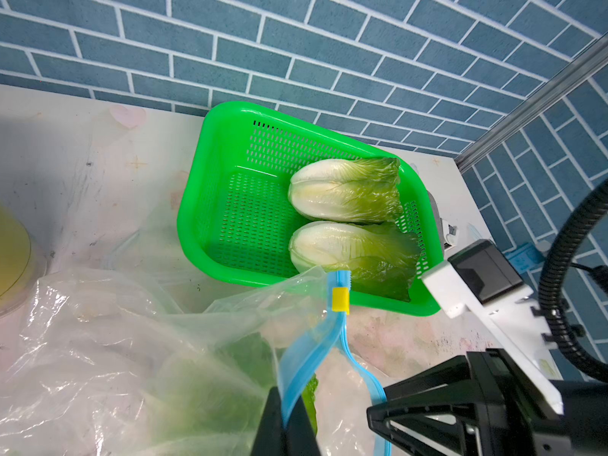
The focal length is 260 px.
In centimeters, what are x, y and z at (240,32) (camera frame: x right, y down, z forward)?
(-9.4, -26.4, 38.3)

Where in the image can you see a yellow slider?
(341, 298)

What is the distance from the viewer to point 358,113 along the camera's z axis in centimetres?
55.9

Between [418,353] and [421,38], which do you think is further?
[421,38]

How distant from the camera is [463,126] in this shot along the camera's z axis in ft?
2.20

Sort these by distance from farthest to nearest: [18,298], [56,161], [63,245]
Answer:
[56,161], [63,245], [18,298]

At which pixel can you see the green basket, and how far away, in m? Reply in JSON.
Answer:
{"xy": [227, 130], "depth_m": 0.377}

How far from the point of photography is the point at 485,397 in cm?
14.8

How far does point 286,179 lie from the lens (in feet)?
1.54

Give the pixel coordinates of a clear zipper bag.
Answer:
[104,347]

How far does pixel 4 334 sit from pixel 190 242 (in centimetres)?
21.0

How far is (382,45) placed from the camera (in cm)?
45.1

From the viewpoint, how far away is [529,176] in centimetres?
65.5

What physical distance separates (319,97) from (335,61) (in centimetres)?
6.3

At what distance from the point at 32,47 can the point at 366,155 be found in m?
0.50

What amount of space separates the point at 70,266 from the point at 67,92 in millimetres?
278

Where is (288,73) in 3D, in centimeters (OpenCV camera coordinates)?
(-2.8, -24.4, 45.1)

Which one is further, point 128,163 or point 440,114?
point 440,114

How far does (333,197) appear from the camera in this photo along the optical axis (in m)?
0.39

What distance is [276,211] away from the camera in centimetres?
43.6
